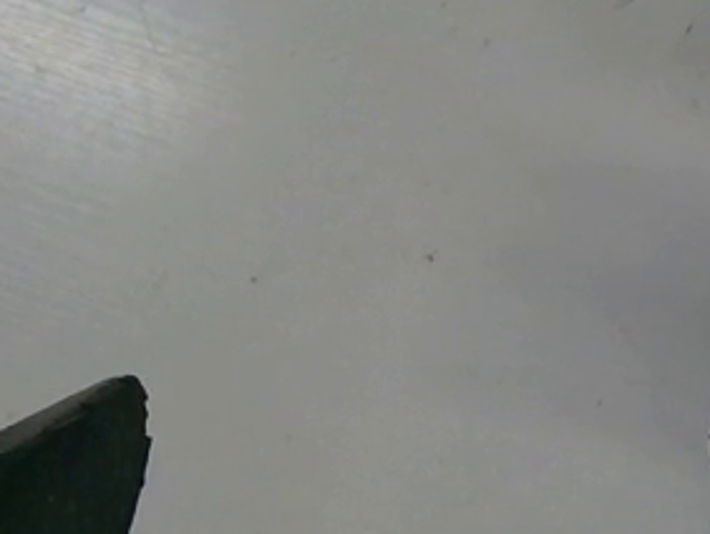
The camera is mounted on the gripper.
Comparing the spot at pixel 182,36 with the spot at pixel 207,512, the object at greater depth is the spot at pixel 207,512.
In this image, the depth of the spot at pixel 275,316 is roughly 13.1 inches.
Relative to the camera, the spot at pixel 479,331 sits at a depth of 12.8 inches.
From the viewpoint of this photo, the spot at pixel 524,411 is 13.2 inches away.
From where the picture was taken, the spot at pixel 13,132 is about 12.5 inches away.
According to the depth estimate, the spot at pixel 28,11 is 11.9 inches from the camera.
